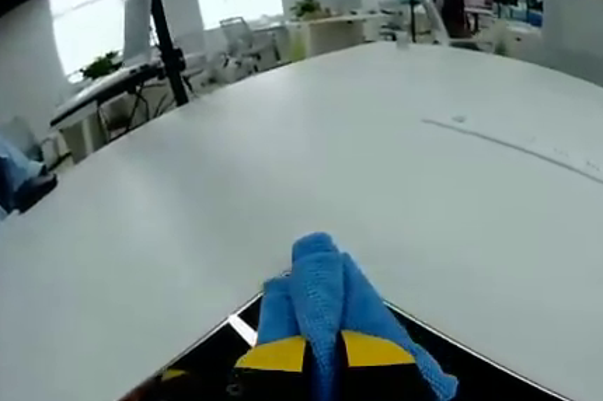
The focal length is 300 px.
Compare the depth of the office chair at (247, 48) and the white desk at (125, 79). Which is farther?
office chair
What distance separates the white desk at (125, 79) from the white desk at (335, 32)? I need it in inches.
142.3
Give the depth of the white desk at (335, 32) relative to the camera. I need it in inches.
133.8
